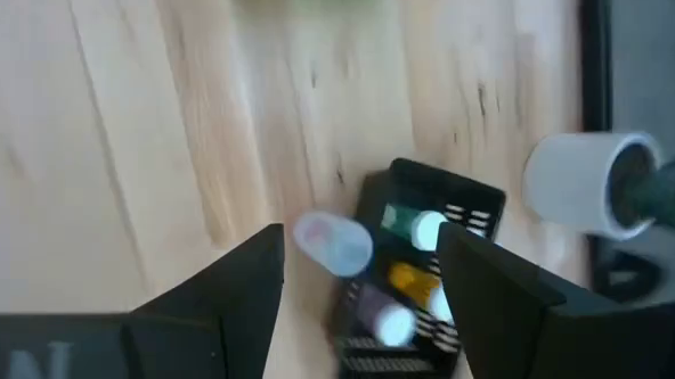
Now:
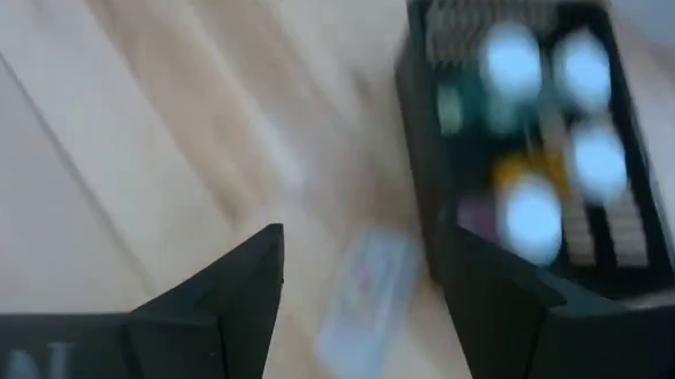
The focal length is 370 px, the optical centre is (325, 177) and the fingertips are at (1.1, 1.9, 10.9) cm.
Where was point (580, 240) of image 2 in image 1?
[426, 334]
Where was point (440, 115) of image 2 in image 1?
[384, 214]
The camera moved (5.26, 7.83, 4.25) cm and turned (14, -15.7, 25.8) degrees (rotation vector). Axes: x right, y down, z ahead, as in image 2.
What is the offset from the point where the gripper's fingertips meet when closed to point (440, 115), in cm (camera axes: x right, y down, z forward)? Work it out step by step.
Same point in image 1: (384, 214)
Lens distortion: small
Without the rotation = (384, 214) rotated by (-14, 15.7, -25.8) degrees = (533, 255)
Parallax in y = 255 - 115 = 140 px
Pixels from centre = 255 - 177 = 78 px
Depth = (focal length * move down - pixels from centre * move ahead) / parallax = (370 * 7.83 - 78 * 4.25) / 140 = (2897.1 - 331.5) / 140 = 2565.6 / 140 = 18.3 cm
Right of the camera = (x - centre x) * depth / focal length = (440 - 325) * 18.3 / 370 = 5.7 cm
Down from the camera = (y - centre y) * depth / focal length = (115 - 177) * 18.3 / 370 = -3.1 cm
From the fingertips = (right, down, depth) - fingertips = (5.7, -3.1, 18.3) - (1.1, 1.9, 10.9) = (4.6, -5.0, 7.4) cm
Between the fingers? no
